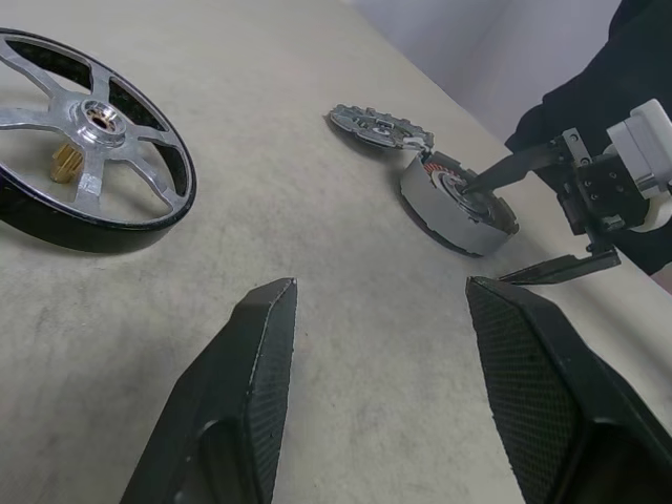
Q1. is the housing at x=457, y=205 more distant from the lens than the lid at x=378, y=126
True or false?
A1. False.

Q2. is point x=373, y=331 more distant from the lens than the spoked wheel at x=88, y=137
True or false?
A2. True.

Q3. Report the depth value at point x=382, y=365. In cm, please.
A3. Somewhere near 17.4 cm.

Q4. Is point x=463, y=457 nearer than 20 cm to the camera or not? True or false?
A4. True.

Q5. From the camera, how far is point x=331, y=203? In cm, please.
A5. Approximately 24.7 cm.

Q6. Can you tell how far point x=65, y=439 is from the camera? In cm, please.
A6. Close to 10.1 cm.

